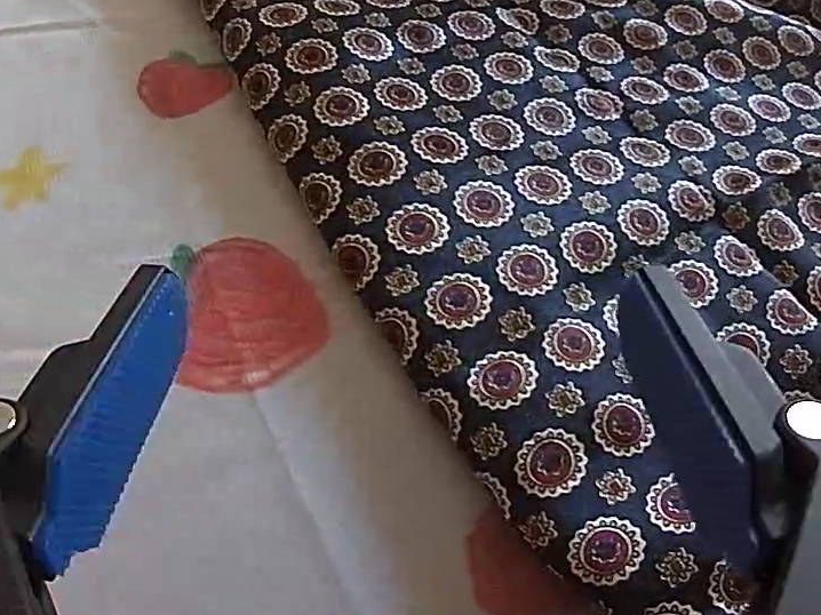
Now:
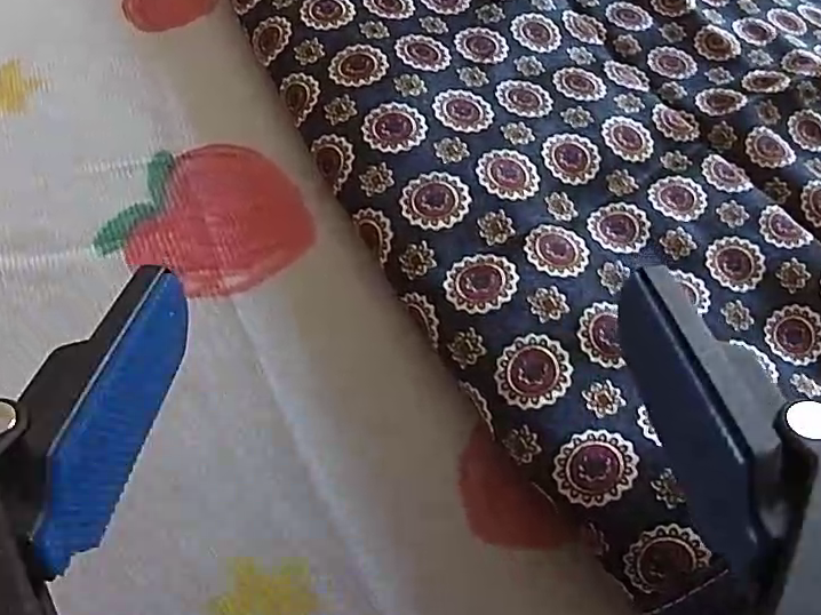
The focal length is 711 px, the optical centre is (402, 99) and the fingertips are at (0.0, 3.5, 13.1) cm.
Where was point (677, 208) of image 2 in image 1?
[689, 294]
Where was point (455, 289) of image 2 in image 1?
[478, 386]
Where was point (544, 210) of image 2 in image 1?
[562, 303]
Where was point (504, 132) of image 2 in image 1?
[524, 223]
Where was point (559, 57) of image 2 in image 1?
[575, 139]
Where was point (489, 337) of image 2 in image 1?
[510, 431]
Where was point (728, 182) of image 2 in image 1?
[739, 265]
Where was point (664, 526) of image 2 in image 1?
[666, 603]
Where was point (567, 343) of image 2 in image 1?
[582, 435]
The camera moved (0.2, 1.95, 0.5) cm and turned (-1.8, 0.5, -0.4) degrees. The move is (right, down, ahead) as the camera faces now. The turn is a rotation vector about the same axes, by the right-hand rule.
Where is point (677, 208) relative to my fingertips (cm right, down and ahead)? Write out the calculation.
In image 1: (689, 294)
Lens distortion: too large to triangulate
Estimated depth ≈ 16.3 cm
Right of the camera ≈ 6.7 cm
Down from the camera ≈ 2.7 cm
Offset = (right, down, depth) - fingertips = (6.7, 2.7, 16.3) - (0.0, 3.5, 13.1) = (6.7, -0.8, 3.2) cm
Between the fingers? no
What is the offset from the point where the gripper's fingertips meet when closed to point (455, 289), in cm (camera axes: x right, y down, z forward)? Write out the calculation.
In image 1: (478, 386)
Lens distortion: too large to triangulate
Estimated depth ≈ 14.5 cm
Right of the camera = (x - centre x) · depth / focal length = (455 - 402) · 14.5 / 711 = 1.1 cm
Down from the camera = (y - centre y) · depth / focal length = (289 - 99) · 14.5 / 711 = 3.9 cm
Offset = (right, down, depth) - fingertips = (1.1, 3.9, 14.5) - (0.0, 3.5, 13.1) = (1.1, 0.4, 1.4) cm
Between the fingers? maybe
